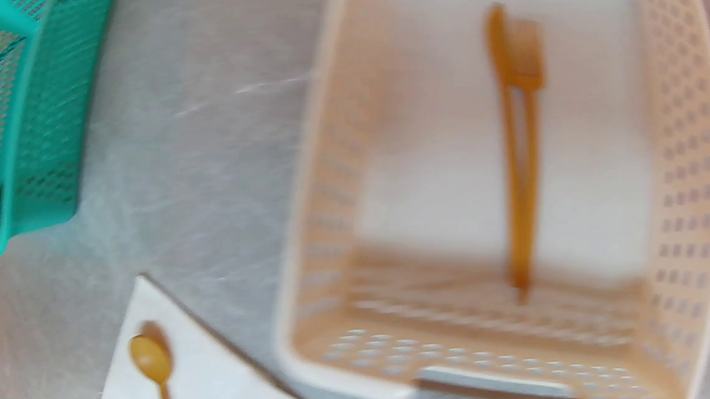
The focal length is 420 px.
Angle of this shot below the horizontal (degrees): 74 deg
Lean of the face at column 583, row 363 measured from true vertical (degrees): 10 deg
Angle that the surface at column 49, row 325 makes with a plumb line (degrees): 90 deg
